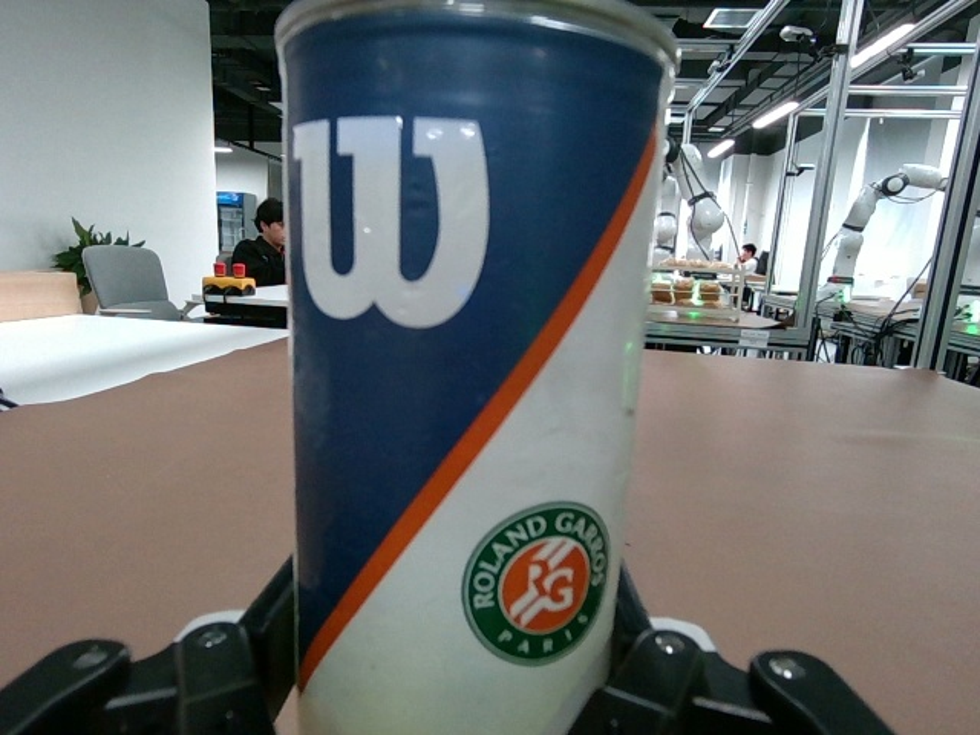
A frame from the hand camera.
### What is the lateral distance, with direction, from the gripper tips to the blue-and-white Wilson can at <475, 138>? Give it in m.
right: 0.008 m

